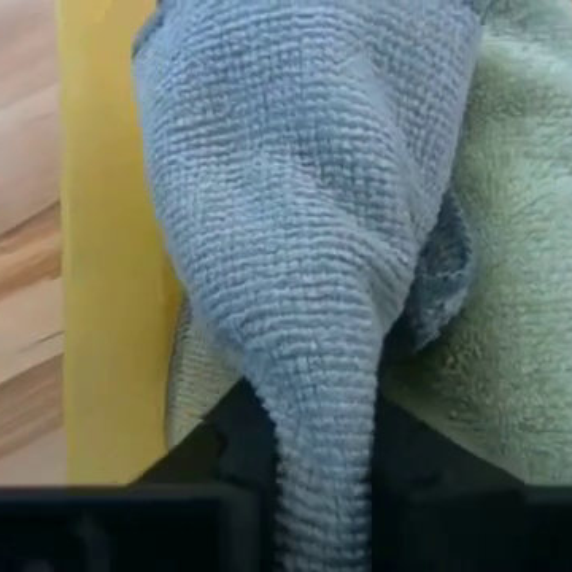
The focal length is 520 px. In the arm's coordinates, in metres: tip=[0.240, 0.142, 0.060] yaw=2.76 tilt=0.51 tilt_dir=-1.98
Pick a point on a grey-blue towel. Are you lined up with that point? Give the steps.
Grey-blue towel: at (301, 207)
Spot straight below the gripper: (278, 378)
Offset right in the image ≈ -0.003 m
Offset up in the image ≈ 0.025 m
Image right, in the arm's axes = (cos(yaw), sin(yaw)) = (cos(2.76), sin(2.76)) = (-0.928, 0.372)
Image up, in the arm's axes = (-sin(yaw), cos(yaw)) = (-0.372, -0.928)
Move = offset right × image right + offset up × image up = -0.003 × (-0.928, 0.372) + 0.025 × (-0.372, -0.928) = (-0.007, -0.024) m
Target = tip + move = (0.240, 0.142) + (-0.007, -0.024) = (0.233, 0.118) m
Length of the move = √((-0.007)² + (-0.024)²) = 0.025 m
Lined up (within 0.02 m)? 0.025 ≥ 0.02, so no
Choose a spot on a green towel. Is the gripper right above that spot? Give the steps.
Green towel: at (547, 286)
Spot straight below the gripper: (278, 378)
Offset right in the image ≈ 0.041 m
Offset up in the image ≈ 0.015 m
Image right, in the arm's axes = (cos(yaw), sin(yaw)) = (cos(2.76), sin(2.76)) = (-0.928, 0.372)
Image up, in the arm's axes = (-sin(yaw), cos(yaw)) = (-0.372, -0.928)
Move = offset right × image right + offset up × image up = 0.041 × (-0.928, 0.372) + 0.015 × (-0.372, -0.928) = (-0.044, 0.001) m
Target = tip + move = (0.240, 0.142) + (-0.044, 0.001) = (0.196, 0.143) m
Length of the move = √((-0.044)² + 0.001²) = 0.044 m
Lined up (within 0.02 m)? 0.044 ≥ 0.02, so no
